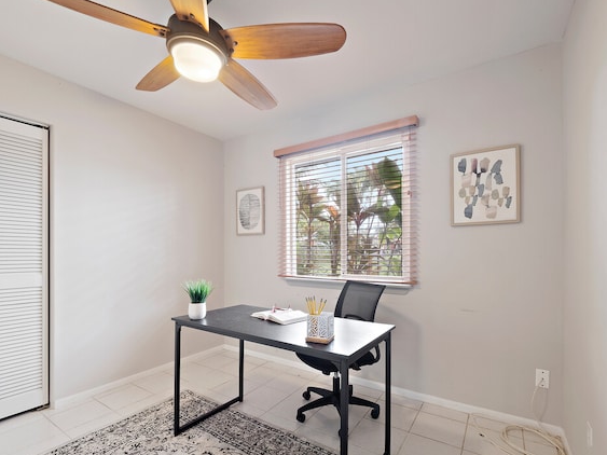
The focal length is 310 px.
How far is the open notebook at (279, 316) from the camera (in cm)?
204.7
